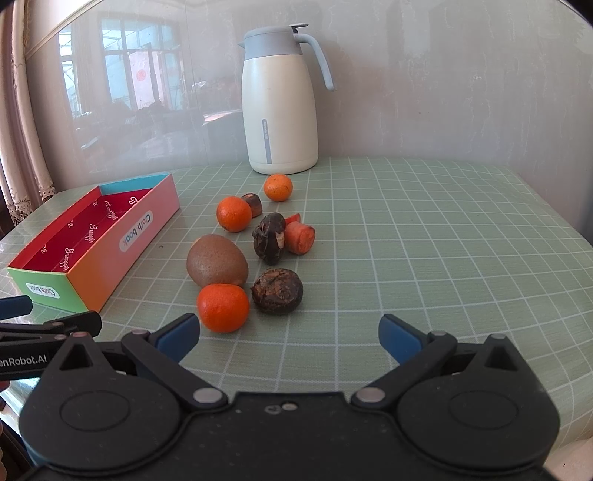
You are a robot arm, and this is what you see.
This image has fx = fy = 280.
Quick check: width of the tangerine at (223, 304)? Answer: My estimate is 3.9 centimeters.
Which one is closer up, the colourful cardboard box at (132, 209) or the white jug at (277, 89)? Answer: The colourful cardboard box.
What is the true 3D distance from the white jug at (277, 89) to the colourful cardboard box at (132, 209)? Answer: It's about 28.5 centimeters.
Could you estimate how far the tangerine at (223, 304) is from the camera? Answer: 19.0 centimeters or so.
